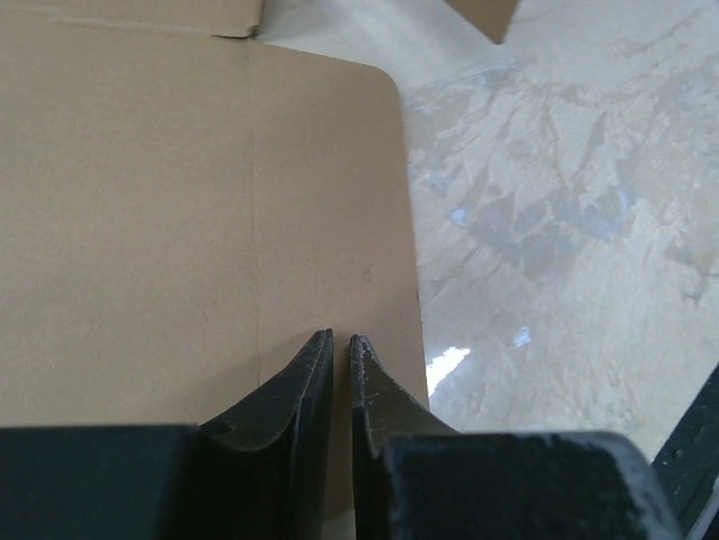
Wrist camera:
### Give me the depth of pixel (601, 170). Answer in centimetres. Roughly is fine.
Approximately 20 centimetres.

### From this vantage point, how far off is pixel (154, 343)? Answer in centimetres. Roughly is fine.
That's 14 centimetres.

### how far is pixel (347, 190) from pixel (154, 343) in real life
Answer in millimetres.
About 87 millimetres.

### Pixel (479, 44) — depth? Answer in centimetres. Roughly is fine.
Estimated at 20 centimetres.

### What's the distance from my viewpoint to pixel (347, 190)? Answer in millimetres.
I'd estimate 168 millimetres.

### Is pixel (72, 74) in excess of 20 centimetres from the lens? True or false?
false

